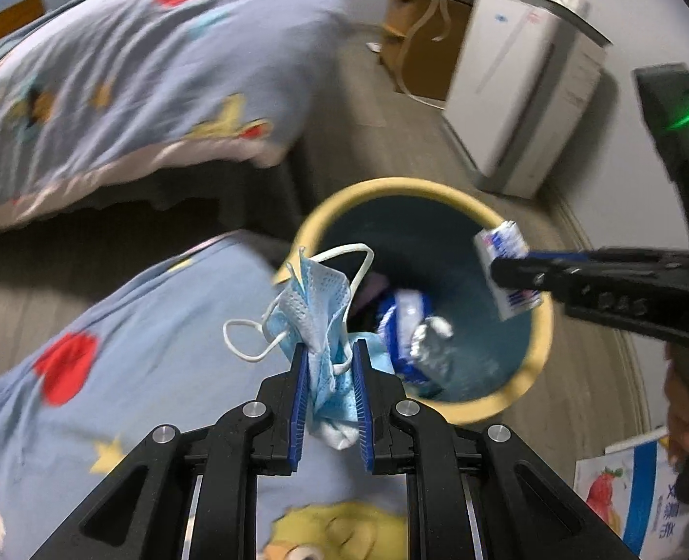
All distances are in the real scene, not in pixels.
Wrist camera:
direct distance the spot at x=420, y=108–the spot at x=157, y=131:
112.0 cm
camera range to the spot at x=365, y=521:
16.5 cm
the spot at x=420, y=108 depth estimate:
105.8 cm
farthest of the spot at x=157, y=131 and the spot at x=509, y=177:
The spot at x=509, y=177
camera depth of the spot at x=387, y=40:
109.1 cm
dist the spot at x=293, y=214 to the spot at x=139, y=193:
26.1 cm
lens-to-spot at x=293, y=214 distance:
45.4 cm
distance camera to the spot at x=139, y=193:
38.3 cm
